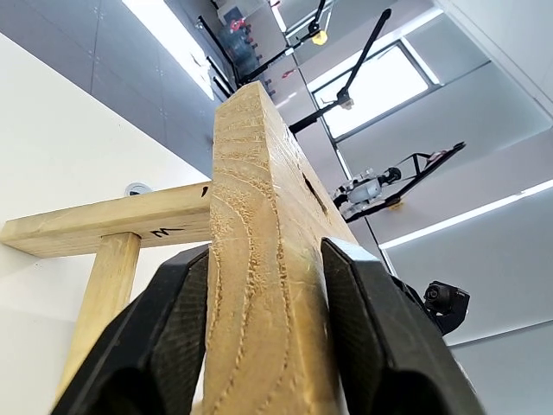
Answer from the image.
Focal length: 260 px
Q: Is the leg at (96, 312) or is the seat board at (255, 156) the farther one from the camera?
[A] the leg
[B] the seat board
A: [A] the leg
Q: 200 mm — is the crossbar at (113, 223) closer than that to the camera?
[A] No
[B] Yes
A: [B] Yes
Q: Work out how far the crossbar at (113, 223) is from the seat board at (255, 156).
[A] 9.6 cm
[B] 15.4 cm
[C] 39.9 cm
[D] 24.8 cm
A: [A] 9.6 cm
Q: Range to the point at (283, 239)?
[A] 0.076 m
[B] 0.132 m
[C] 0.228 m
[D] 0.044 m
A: [A] 0.076 m
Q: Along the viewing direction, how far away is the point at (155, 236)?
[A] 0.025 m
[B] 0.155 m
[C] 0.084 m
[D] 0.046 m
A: [B] 0.155 m
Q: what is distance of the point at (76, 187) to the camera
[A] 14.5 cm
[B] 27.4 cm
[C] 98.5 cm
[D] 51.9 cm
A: [B] 27.4 cm
